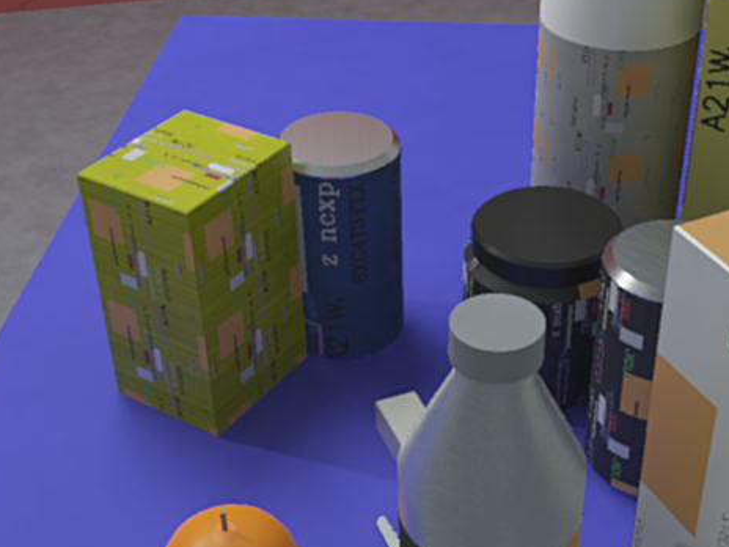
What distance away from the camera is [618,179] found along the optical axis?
26.94 inches

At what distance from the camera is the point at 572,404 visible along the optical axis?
2.086 ft

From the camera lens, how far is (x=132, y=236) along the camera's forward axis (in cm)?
59.1

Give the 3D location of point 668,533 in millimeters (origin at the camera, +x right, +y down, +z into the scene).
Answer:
(111, 95, 446)

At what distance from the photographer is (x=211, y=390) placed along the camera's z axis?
0.618 meters

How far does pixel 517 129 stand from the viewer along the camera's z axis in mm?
900

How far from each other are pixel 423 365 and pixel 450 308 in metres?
0.055

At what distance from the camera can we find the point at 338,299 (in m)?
0.657

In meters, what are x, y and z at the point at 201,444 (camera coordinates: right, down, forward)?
(-0.082, 0.086, 0.633)

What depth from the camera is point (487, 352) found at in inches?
14.70

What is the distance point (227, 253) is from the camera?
595 millimetres

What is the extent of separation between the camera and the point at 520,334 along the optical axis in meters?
0.379

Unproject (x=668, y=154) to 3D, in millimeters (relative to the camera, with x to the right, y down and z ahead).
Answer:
(169, -66, 686)
